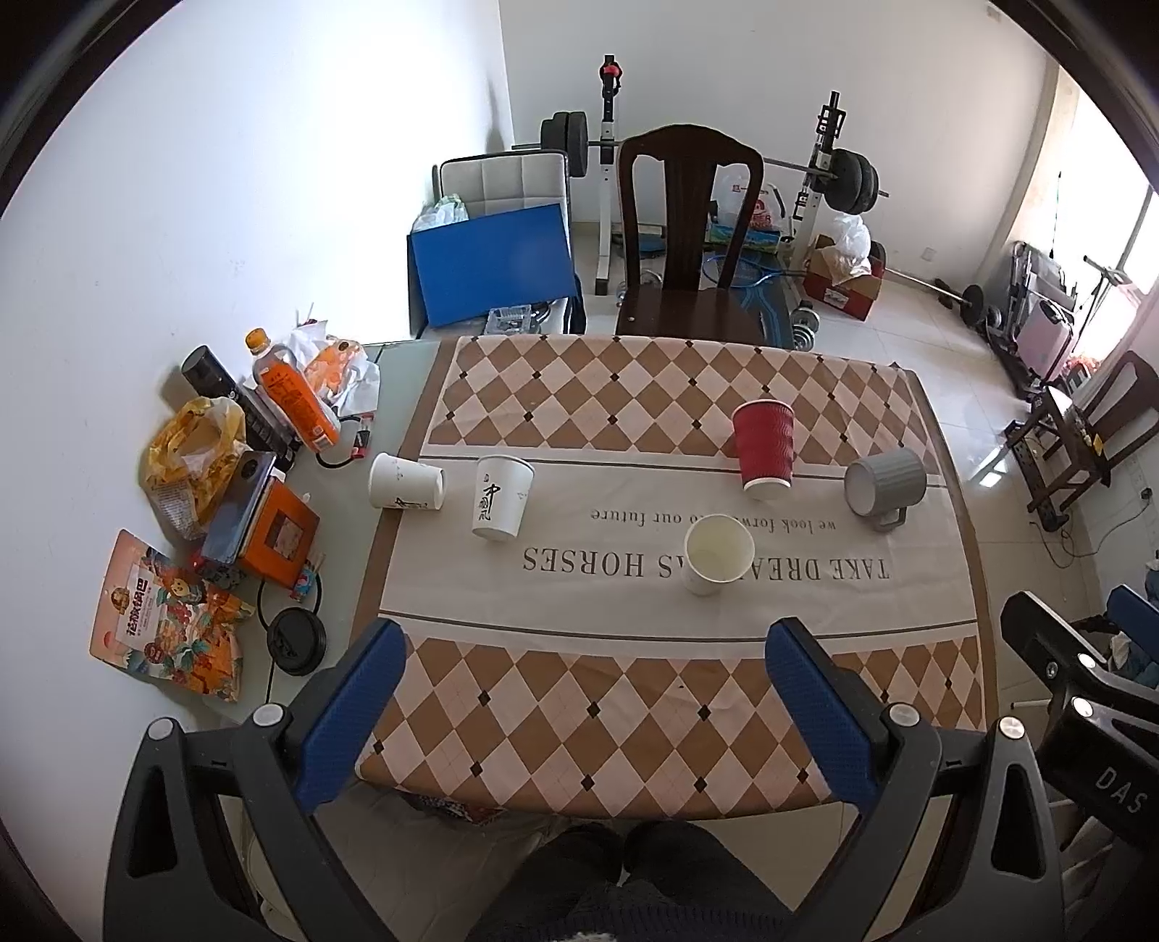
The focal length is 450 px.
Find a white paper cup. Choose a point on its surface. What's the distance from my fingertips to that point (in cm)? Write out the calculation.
Where the fingertips would meet: at (580, 606), depth ≈ 13.1 cm
White paper cup: at (505, 479), depth ≈ 51.3 cm
Forward = object depth - fingertip depth = 51.3 - 13.1 = 38.2 cm
Right of the fingertips ≈ -8.9 cm
Down from the fingertips ≈ -4.8 cm
Total distance = √(forward² + right² + down²) = √(38.2² + (-8.9)² + (-4.8)²) = 39.5 cm
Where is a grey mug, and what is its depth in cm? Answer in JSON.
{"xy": [887, 482], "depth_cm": 47.7}
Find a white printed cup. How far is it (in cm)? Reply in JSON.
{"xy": [404, 485], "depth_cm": 52.2}
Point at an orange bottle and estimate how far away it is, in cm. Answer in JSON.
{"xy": [275, 367], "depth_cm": 46.8}
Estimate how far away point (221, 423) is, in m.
0.42
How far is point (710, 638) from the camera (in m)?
0.47
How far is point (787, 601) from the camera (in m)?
0.49
